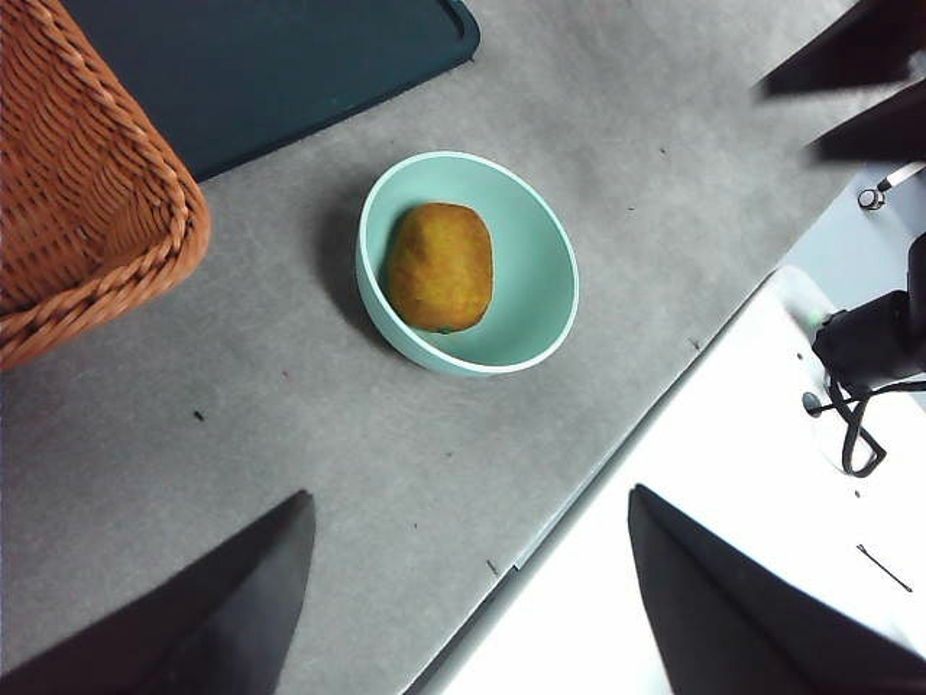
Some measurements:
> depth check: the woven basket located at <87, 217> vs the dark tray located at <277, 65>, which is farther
The dark tray
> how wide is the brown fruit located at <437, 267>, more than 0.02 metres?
Yep
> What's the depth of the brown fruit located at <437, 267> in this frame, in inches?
12.8 inches
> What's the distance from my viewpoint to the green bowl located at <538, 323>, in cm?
35.5 centimetres
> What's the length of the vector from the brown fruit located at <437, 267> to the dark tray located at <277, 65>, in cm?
15.8 centimetres
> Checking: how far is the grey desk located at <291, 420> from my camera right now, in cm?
31.1 centimetres
